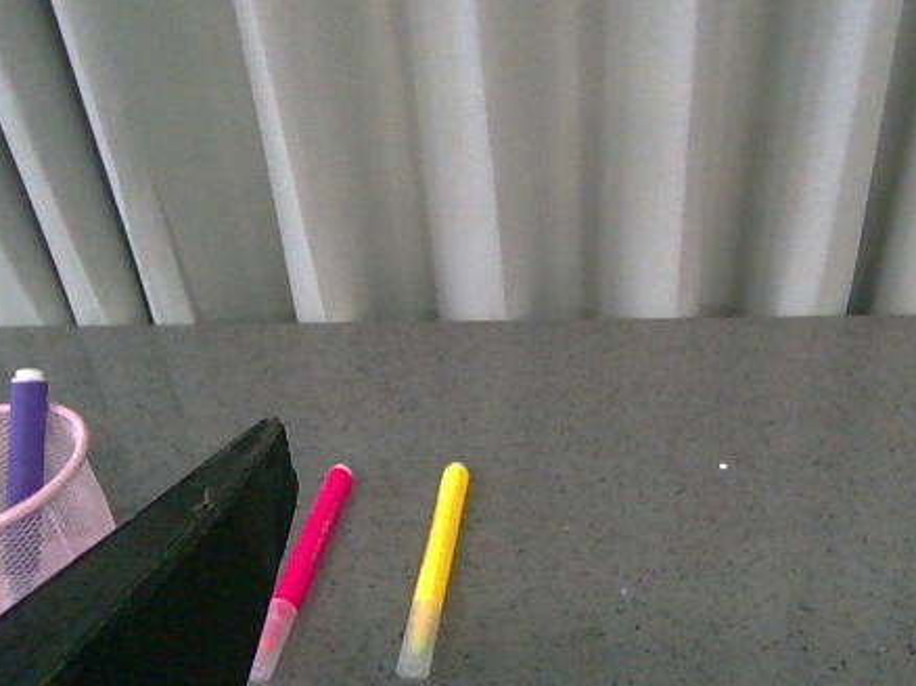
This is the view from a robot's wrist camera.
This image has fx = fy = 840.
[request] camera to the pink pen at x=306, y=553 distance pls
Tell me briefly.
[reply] The camera is 44.3 cm from the pink pen at x=306, y=553.
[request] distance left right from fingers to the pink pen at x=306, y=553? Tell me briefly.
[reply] For the pink pen at x=306, y=553: 14.1 cm left.
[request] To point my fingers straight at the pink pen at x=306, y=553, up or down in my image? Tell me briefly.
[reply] Move the hand down.
